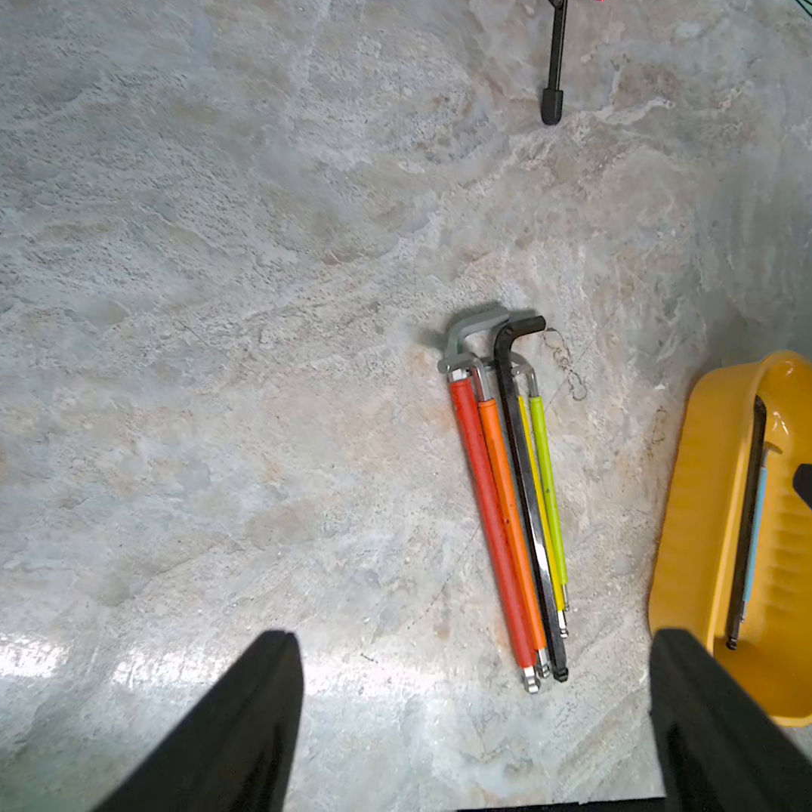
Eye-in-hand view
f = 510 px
Measured left/right from the fingertips, the yellow storage box near column 782, row 662 sits 10.0 inches to the right.
The forward offset of the yellow storage box near column 782, row 662 from the gripper's fingertips along the gripper's pointing direction is 8.1 inches.
In the gripper's frame, the yellow storage box near column 782, row 662 sits relative to its pointing line, up or down, at 11.9 inches down.
